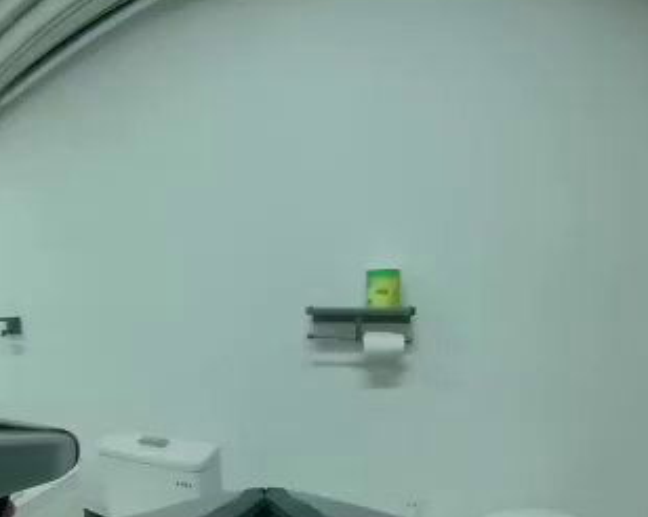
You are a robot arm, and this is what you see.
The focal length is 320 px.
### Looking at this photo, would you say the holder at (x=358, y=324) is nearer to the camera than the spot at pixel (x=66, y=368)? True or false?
True.

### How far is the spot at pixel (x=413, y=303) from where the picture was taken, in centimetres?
91.8

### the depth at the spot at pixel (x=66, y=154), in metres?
1.256

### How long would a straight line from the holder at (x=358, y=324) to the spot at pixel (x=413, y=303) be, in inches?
7.2

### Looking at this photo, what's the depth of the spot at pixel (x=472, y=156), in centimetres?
94.4

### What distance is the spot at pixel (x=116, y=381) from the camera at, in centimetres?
105.6

